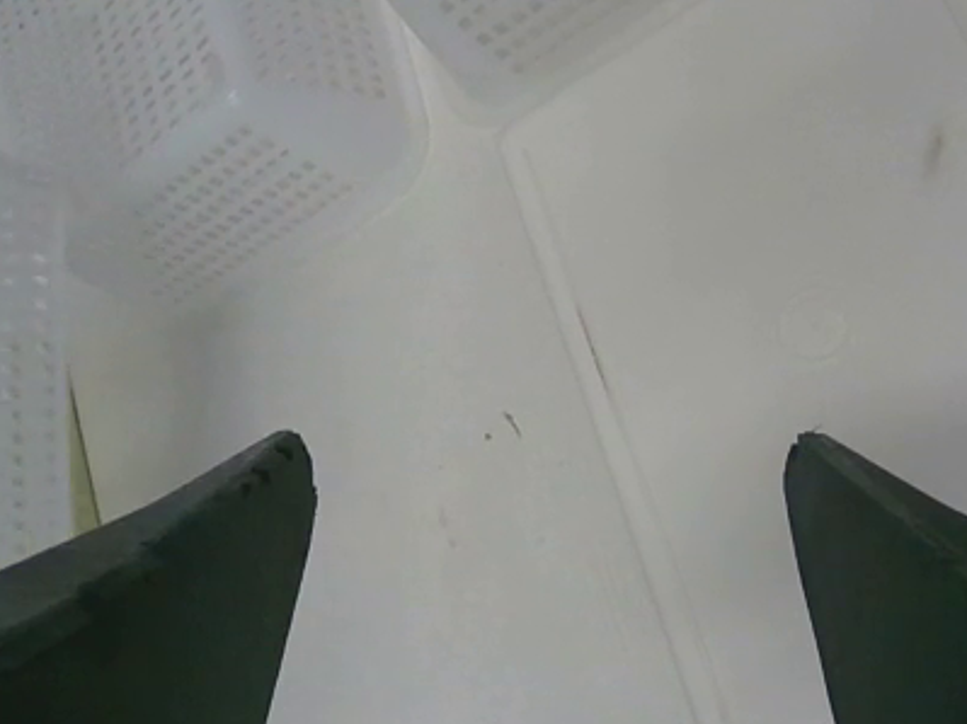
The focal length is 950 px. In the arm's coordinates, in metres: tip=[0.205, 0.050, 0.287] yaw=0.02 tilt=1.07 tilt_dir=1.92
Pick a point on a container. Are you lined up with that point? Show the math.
Container: at (202, 59)
Where the gripper would land if lowered straight down: (843, 445)
Error right in the picture ≈ -0.307 m
Error up in the picture ≈ 0.190 m
Picture right, in the arm's axes = (cos(yaw), sin(yaw)) = (cos(0.02), sin(0.02)) = (1.000, 0.020)
Picture up, in the arm's axes = (-sin(yaw), cos(yaw)) = (-0.020, 1.000)
Move = error right × picture right + error up × picture up = -0.307 × (1.000, 0.020) + 0.190 × (-0.020, 1.000) = (-0.311, 0.184) m
Target = tip + move = (0.205, 0.050) + (-0.311, 0.184) = (-0.106, 0.234) m
Distance to move = √((-0.311)² + 0.184²) = 0.361 m
Lined up (within 0.02 m)? 0.361 ≥ 0.02, so no
